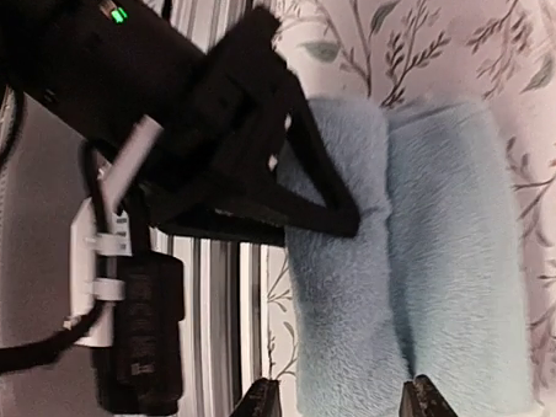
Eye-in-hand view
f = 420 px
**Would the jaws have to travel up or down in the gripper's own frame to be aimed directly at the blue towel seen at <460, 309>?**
down

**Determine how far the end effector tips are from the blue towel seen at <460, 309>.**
0.104 m

